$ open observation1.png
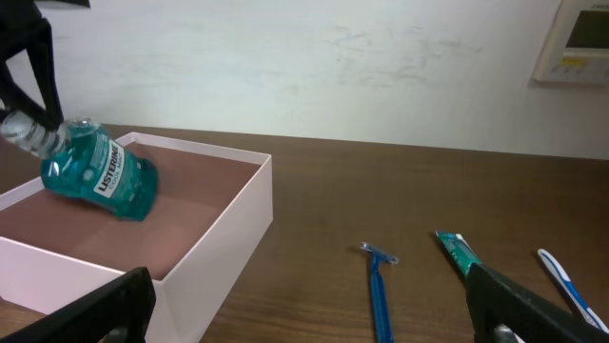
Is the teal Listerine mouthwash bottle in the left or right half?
left

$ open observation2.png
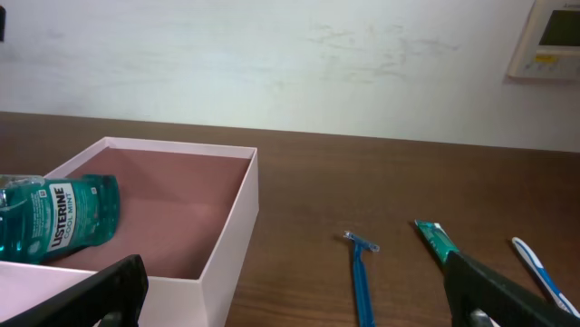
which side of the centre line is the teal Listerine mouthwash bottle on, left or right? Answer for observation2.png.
left

